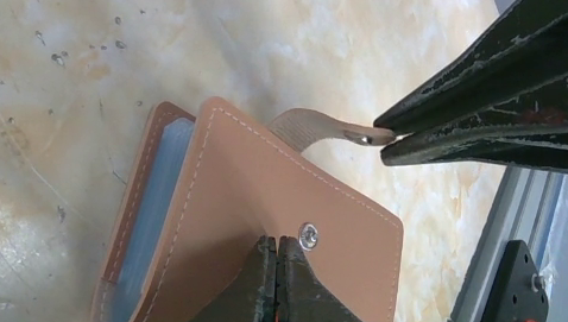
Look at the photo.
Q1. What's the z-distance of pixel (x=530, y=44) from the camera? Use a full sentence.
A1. In camera coordinates, pixel (x=530, y=44) has a depth of 12.5 cm.

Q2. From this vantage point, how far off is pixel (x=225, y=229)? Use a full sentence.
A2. Pixel (x=225, y=229) is at a depth of 14.0 cm.

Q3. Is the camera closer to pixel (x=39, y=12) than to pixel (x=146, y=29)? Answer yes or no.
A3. yes

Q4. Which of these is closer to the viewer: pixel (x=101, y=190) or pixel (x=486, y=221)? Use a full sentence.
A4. Weighing pixel (x=101, y=190) against pixel (x=486, y=221) for camera distance, the nearer is pixel (x=101, y=190).

